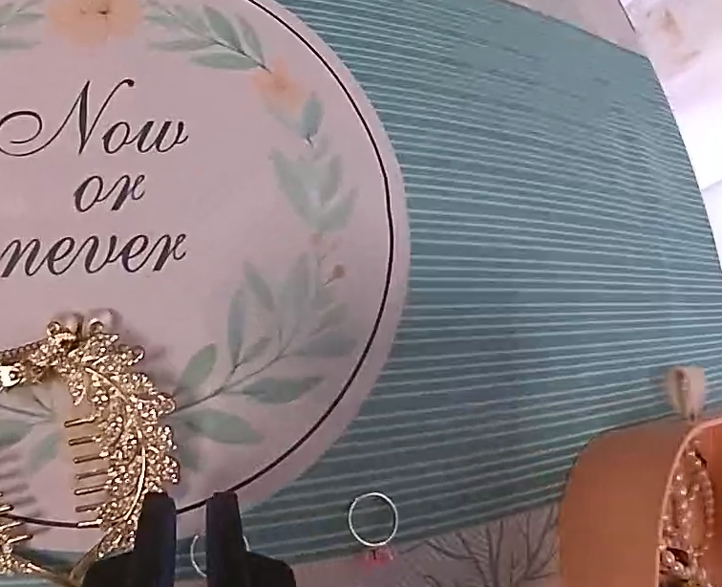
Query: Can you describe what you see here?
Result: A gold leafy hair accessory lies on a round floral design with lettering, next to teal stripes, a small silvery ring and an orange container holding beaded jewellery.
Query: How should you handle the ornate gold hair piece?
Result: Grip it gently and avoid bending its thin teeth or knocking off its decorations.
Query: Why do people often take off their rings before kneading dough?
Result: Dough can stick to the rings and get trapped in them.
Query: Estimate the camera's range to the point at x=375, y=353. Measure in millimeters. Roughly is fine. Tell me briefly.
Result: Approximately 179 mm.
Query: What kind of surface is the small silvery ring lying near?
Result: A teal surface with pale stripes
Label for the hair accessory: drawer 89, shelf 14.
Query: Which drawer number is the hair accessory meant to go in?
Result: It should go in drawer 89.
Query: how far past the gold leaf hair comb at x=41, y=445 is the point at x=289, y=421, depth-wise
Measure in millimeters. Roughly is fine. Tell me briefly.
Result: Roughly 33 mm farther from the camera.
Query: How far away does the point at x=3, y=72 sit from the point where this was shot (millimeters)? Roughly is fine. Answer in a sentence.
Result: I'd say 147 mm.
